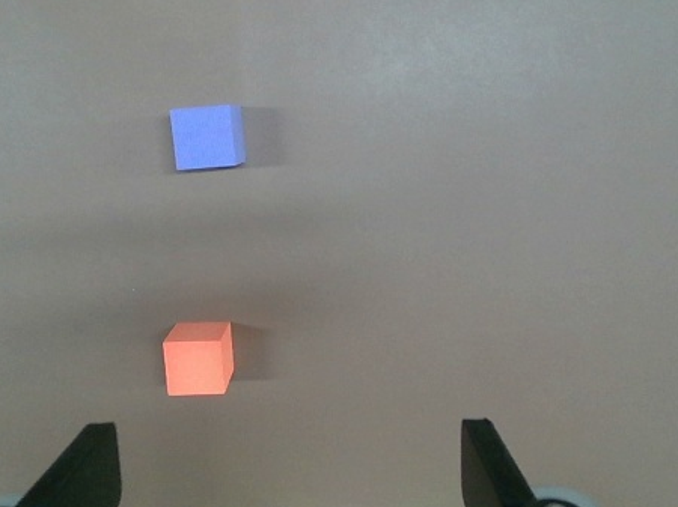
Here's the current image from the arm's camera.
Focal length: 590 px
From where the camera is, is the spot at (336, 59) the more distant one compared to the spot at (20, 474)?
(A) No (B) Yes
A
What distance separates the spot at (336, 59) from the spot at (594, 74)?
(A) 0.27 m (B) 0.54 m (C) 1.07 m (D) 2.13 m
A
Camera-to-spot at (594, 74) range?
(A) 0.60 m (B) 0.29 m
A
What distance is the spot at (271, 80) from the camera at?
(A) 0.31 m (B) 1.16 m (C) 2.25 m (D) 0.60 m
D
